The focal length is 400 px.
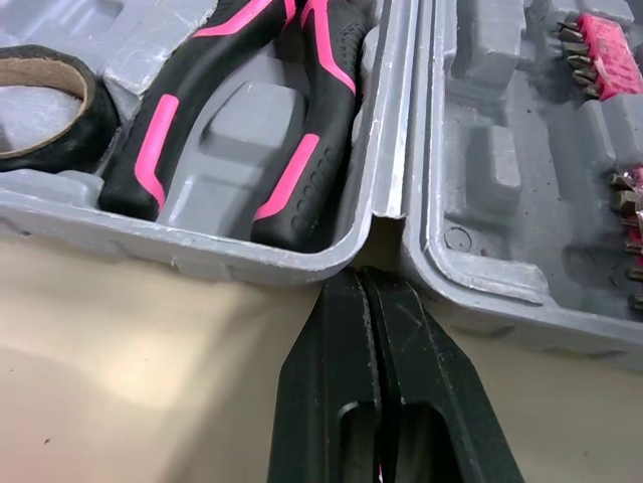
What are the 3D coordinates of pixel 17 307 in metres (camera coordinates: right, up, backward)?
(-0.070, -0.014, -0.086)

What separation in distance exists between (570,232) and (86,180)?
0.405ft

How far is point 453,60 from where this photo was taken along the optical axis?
0.132 meters

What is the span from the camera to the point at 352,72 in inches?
4.41

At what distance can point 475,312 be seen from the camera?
8.0 cm

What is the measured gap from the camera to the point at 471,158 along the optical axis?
11.4cm

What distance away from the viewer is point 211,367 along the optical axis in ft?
0.283

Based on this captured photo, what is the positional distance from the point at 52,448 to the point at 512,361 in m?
0.100

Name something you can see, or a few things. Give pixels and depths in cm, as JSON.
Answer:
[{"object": "tape roll", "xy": [85, 140], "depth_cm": 9.1}, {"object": "pliers", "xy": [318, 102], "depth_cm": 10.3}]

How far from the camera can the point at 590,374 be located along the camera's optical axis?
94 mm

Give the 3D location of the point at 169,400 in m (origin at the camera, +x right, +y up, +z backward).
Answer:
(-0.034, -0.033, -0.083)

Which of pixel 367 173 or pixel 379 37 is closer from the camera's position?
pixel 367 173

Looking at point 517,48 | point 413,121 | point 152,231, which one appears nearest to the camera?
point 152,231

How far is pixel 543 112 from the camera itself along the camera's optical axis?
132 millimetres

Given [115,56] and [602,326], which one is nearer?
[602,326]

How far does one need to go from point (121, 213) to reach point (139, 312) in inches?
0.89

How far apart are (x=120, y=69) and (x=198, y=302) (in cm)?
6.6

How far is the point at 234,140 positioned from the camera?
10.0 centimetres
